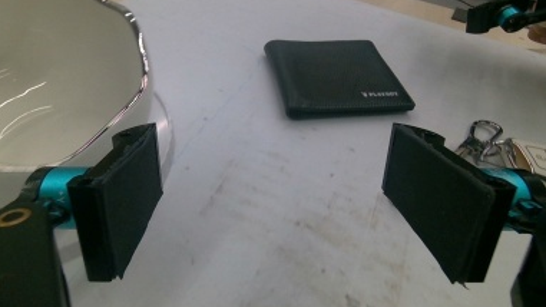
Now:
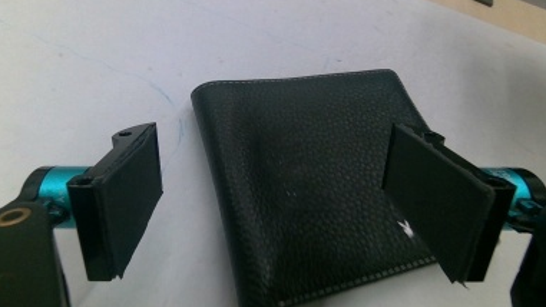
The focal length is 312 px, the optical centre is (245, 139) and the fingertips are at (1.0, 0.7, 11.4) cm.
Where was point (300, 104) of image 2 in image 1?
[320, 54]
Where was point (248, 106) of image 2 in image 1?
[293, 52]
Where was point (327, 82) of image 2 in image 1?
[335, 46]
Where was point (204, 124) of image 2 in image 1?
[273, 62]
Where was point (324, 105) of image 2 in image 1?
[333, 58]
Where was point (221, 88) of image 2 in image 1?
[280, 44]
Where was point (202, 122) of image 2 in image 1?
[272, 61]
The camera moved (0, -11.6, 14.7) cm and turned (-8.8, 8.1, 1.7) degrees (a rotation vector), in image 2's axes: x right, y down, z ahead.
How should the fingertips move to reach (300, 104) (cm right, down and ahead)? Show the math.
In image 1: (320, 54)
Lens distortion: small
Corrected for the turn = (320, 54) rotated by (8.8, -8.1, -1.7) degrees = (274, 1)
Parallax in y = 1 - 104 = -103 px
Pixels from centre = 1 - 139 = -138 px
Depth = (focal length * move down - pixels from centre * move ahead) / parallax = (312 * (-11.6) - (-138) * 14.7) / (-103) = (-3619.2 - (-2028.6)) / (-103) = -1590.6 / (-103) = 15.4 cm
Right of the camera = (x - centre x) * depth / focal length = (300 - 245) * 15.4 / 312 = 2.7 cm
Down from the camera = (y - centre y) * depth / focal length = (104 - 139) * 15.4 / 312 = -1.7 cm
Offset = (right, down, depth) - fingertips = (2.7, -1.7, 15.4) - (1.0, 0.7, 11.4) = (1.7, -2.4, 4.0) cm
If I closed now, would that point be between the fingertips? no
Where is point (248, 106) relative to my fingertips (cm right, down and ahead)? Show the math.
In image 1: (293, 52)
Lens distortion: small
Corrected for the turn = (293, 52) rotated by (8.8, -8.1, -1.7) degrees = (246, -2)
Parallax in y = -2 - 106 = -108 px
Pixels from centre = -2 - 139 = -141 px
Depth = (focal length * move down - pixels from centre * move ahead) / parallax = (312 * (-11.6) - (-141) * 14.7) / (-108) = (-3619.2 - (-2072.7)) / (-108) = -1546.5 / (-108) = 14.3 cm
Right of the camera = (x - centre x) * depth / focal length = (248 - 245) * 14.3 / 312 = 0.1 cm
Down from the camera = (y - centre y) * depth / focal length = (106 - 139) * 14.3 / 312 = -1.5 cm
Offset = (right, down, depth) - fingertips = (0.1, -1.5, 14.3) - (1.0, 0.7, 11.4) = (-0.9, -2.2, 2.9) cm
If I closed now, would that point be between the fingertips? no
